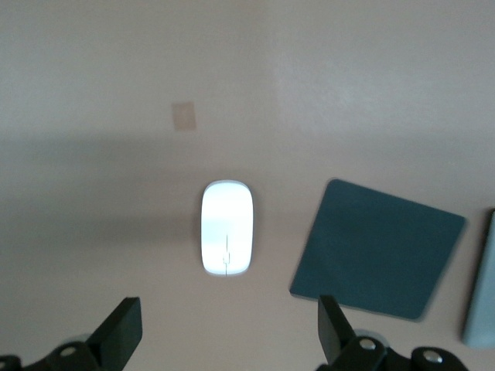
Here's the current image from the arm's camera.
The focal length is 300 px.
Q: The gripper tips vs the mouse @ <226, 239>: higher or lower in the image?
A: lower
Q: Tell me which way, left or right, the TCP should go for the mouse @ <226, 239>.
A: left
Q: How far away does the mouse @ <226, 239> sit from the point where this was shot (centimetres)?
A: 34.2
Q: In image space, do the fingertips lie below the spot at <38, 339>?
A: no
